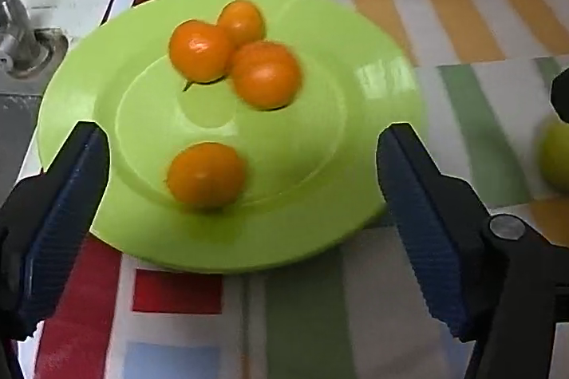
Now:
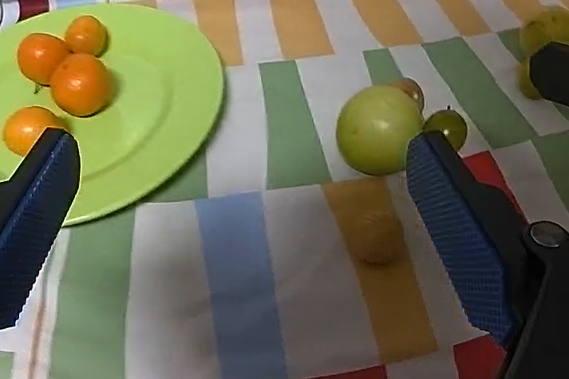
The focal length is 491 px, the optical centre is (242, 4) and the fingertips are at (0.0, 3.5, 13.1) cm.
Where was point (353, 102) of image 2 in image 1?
[553, 116]
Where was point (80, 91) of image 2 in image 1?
[268, 83]
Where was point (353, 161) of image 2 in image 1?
[556, 179]
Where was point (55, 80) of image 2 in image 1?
[237, 69]
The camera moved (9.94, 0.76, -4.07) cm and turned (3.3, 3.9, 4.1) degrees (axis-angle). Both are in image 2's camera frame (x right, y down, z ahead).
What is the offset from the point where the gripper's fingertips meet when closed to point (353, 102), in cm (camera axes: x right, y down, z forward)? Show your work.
Same point in image 1: (553, 116)
Lens distortion: too large to triangulate
Depth ~ 25.9 cm
Right of the camera ~ 6.1 cm
Down from the camera ~ 5.3 cm
From the fingertips = (right, down, depth) - fingertips = (6.1, 5.3, 25.9) - (0.0, 3.5, 13.1) = (6.1, 1.8, 12.8) cm
Between the fingers? no
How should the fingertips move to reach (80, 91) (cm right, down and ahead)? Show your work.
Same point in image 1: (268, 83)
Lens distortion: small
Corrected for the turn = (268, 83) rotated by (-3.3, -3.9, -4.1) degrees = (241, 111)
Disparity in x = 241 - 80 = 161 px
Pixels from centre = 241 - 242 = -1 px
Depth = (focal length * move right - pixels from centre * move ahead) / disparity = (491 * 9.94 - (-1) * (-4.07)) / 161 = (4880.54 - 4.07) / 161 = 4876.47 / 161 = 30.3 cm
Right of the camera ~ -10.5 cm
Down from the camera ~ 5.6 cm
From the fingertips = (right, down, depth) - fingertips = (-10.5, 5.6, 30.3) - (0.0, 3.5, 13.1) = (-10.5, 2.1, 17.2) cm
Between the fingers? no
